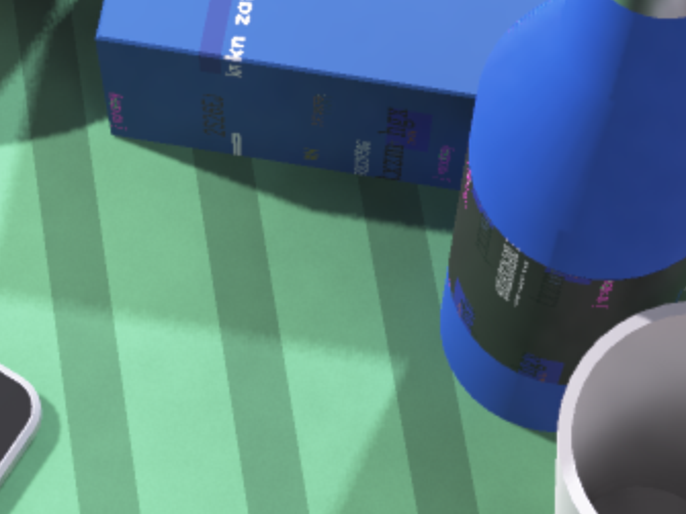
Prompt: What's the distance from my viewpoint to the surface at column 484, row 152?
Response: It's 21.4 inches away.

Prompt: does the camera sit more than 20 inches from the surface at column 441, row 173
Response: Yes

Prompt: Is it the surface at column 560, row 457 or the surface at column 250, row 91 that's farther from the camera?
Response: That's the surface at column 250, row 91.

